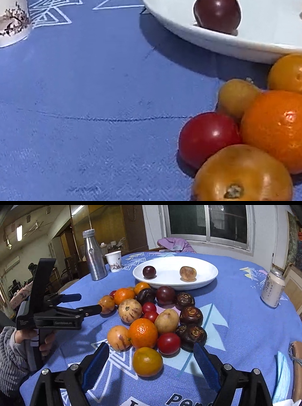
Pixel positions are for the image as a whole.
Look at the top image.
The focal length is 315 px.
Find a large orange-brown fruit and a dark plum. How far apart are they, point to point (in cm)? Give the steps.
Large orange-brown fruit: at (241, 193), depth ~ 12.3 cm
Dark plum: at (216, 11), depth ~ 23.4 cm
Offset in the image plane ~ 11.4 cm
Depth offset = 23.4 - 12.3 = 11.1 cm
Distance = sqrt(offset in the image plane**2 + depth offset**2) = sqrt(11.4**2 + 11.1**2) = 15.9 cm
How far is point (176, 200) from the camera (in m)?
0.16
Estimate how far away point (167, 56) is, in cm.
25.3
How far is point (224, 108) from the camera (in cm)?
18.8
